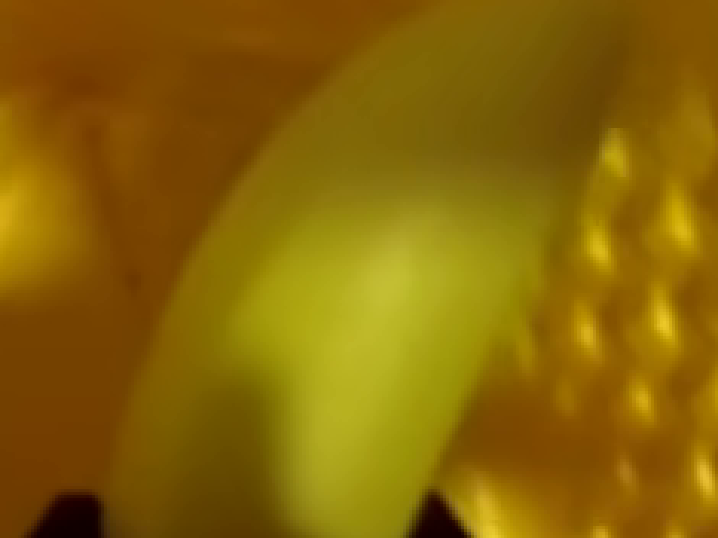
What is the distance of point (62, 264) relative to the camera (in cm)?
23.2

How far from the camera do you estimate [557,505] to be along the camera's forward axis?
22.5 cm

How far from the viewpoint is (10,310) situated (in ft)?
0.751

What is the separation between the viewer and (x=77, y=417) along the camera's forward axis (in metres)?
0.231

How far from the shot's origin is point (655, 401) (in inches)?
7.93

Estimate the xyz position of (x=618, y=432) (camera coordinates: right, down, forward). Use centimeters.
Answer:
(4.7, 2.9, 21.1)

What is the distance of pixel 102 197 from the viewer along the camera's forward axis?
23.3 cm

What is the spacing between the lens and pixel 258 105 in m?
0.236

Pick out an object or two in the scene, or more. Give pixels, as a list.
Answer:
- banana (362, 322)

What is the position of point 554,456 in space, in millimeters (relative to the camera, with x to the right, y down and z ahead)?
(37, 36, 223)

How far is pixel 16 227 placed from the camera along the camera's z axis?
23.0 cm
